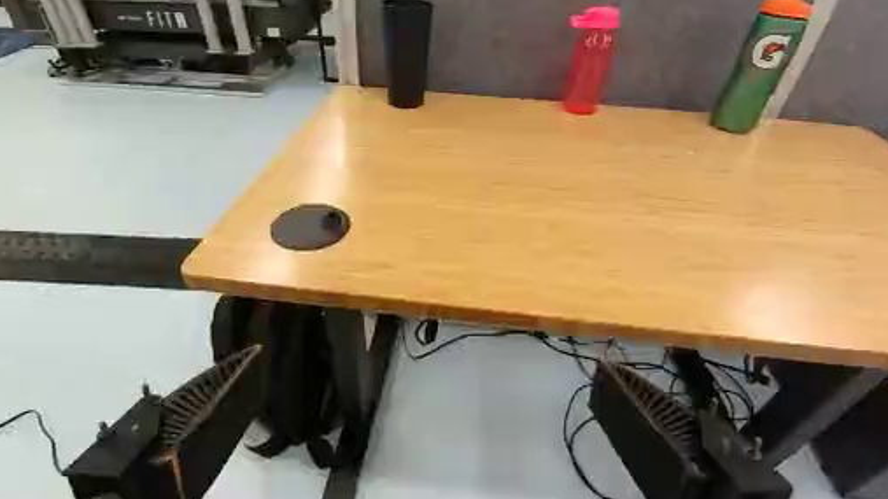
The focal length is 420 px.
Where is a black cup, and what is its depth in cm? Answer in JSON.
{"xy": [407, 51], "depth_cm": 70.2}
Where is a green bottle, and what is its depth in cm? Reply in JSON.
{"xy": [759, 70], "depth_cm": 66.8}
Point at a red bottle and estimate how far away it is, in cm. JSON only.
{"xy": [592, 60], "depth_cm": 72.0}
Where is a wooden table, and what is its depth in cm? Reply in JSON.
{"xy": [552, 207], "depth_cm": 54.9}
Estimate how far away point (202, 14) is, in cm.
237.2
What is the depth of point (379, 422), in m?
1.01
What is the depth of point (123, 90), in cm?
272.4
